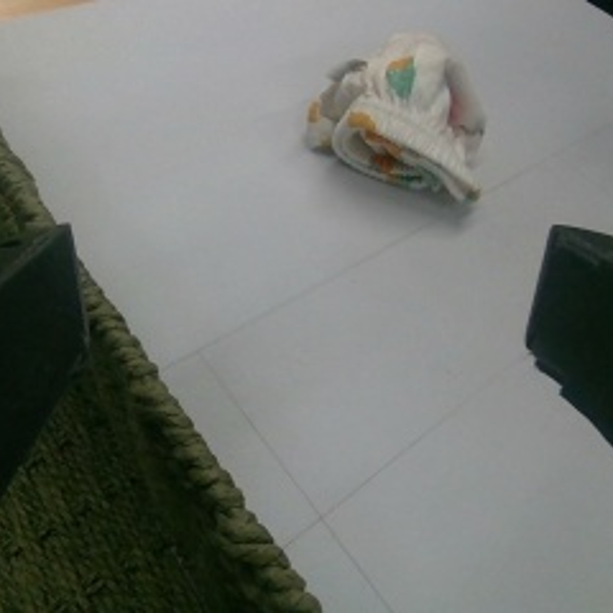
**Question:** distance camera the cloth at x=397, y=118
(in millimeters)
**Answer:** 303 mm.

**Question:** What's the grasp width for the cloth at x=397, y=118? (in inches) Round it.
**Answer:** 4 in.

